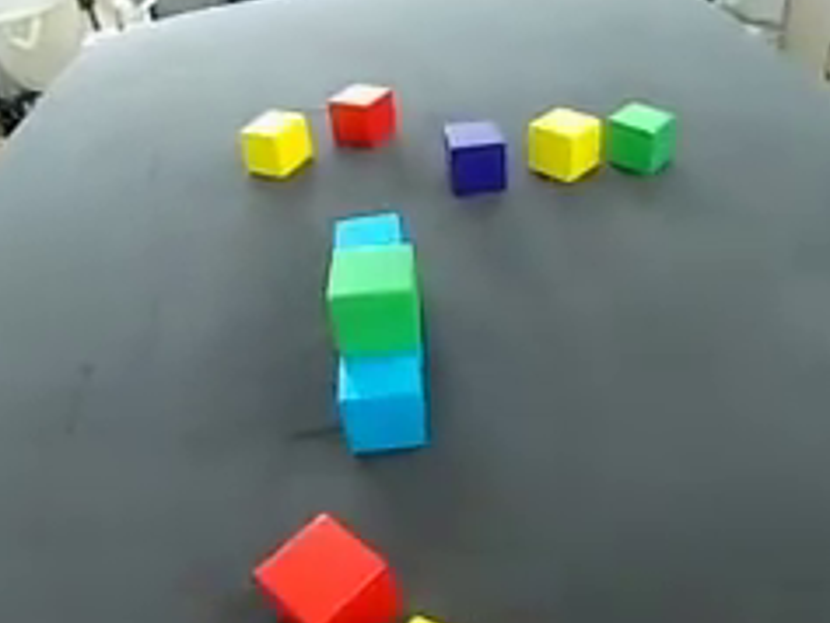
1. If the photo were flipped upside down, which of the blue cube near <379, 390> or the end yellow cube near <278, 138> would end up nearer the bottom edge?
the end yellow cube
2. Would a gripper nudging the end yellow cube near <278, 138> straight to the image's closest side edge push it left or right?
left
3. Suppose we store range-from-camera for the end yellow cube near <278, 138> and the green cube near <369, 278>. Which gets the maximum of the two ranges, the end yellow cube near <278, 138> or the green cube near <369, 278>?
the end yellow cube
4. A vertical line starts at the photo's centre and slides sideways. To reach a side edge without ever crossing the end yellow cube near <278, 138>, which way should it slide, left or right?
right
